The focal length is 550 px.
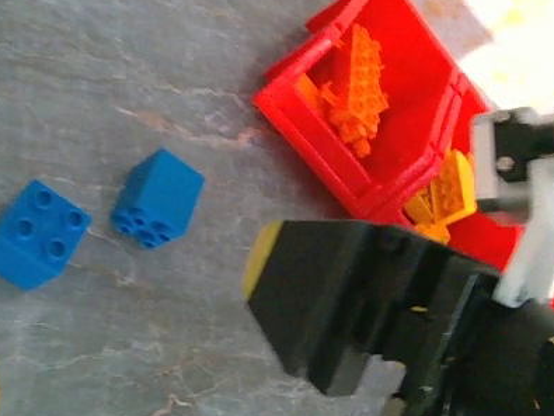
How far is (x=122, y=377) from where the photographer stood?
0.922 ft

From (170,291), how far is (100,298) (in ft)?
0.140

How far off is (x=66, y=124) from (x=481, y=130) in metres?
0.214

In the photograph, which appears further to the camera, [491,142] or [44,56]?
[44,56]

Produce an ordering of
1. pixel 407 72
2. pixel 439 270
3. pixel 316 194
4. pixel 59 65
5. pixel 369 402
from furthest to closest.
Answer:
pixel 407 72 > pixel 316 194 > pixel 369 402 > pixel 59 65 > pixel 439 270

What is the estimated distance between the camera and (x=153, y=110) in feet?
1.122

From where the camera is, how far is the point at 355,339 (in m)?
0.191

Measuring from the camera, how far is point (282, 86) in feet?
1.203

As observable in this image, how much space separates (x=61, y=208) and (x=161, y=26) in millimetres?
179

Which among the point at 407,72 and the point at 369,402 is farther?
the point at 407,72

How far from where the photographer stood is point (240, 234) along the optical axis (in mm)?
362

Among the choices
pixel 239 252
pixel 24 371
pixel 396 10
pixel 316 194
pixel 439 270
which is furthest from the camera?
pixel 396 10

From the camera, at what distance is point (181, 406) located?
0.299 meters

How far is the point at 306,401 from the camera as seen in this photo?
0.360 meters

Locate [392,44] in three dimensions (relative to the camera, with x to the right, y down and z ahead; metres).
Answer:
(0.102, -0.145, 0.484)

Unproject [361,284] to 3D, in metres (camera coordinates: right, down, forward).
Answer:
(0.029, 0.026, 0.195)

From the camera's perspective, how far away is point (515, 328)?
19.1 cm

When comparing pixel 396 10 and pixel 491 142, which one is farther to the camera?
pixel 396 10

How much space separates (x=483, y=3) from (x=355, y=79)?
31.7 centimetres

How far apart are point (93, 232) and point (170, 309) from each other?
6.1 centimetres

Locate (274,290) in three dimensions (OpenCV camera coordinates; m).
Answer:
(-0.001, 0.030, 0.207)

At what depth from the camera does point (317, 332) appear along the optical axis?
7.58 inches

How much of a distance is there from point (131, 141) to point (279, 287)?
163 mm
